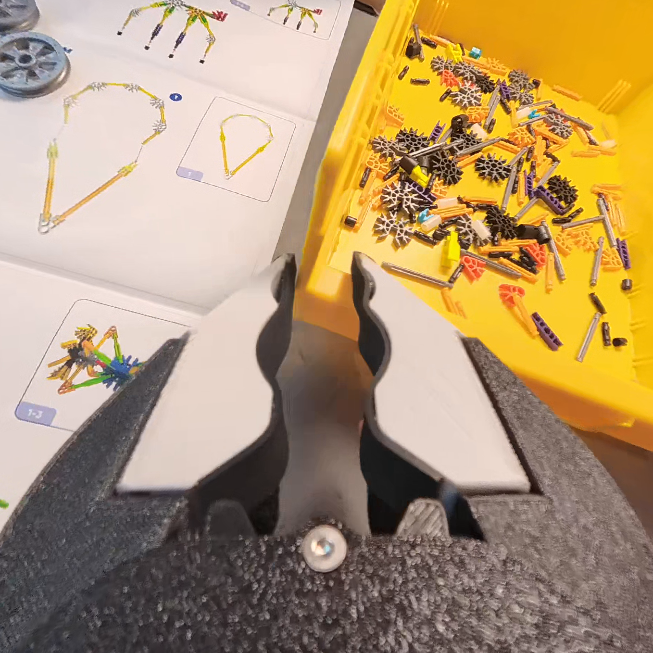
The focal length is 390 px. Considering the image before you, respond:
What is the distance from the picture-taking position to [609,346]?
8.70 inches

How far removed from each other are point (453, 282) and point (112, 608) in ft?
0.64

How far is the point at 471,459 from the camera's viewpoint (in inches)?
2.71

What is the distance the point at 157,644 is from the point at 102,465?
0.103 ft

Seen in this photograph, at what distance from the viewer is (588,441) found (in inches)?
7.92

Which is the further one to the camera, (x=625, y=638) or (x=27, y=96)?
(x=27, y=96)

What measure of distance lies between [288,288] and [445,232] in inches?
5.32

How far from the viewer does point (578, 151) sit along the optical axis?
0.887 feet

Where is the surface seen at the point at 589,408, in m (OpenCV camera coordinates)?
(0.104, 0.031, 0.155)

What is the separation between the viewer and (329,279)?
0.14m

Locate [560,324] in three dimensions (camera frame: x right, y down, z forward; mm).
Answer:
(133, -2, 218)

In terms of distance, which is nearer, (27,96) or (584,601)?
(584,601)

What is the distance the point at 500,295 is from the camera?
21.5 cm

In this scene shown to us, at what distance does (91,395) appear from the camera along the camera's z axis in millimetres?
158

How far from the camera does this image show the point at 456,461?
0.07 m

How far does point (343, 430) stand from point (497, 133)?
23.2 cm

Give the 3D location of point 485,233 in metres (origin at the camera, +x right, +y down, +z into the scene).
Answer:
(0.092, -0.054, 0.219)

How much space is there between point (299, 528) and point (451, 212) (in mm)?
182

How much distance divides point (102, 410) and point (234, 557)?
4.2 centimetres

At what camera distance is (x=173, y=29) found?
0.23 m
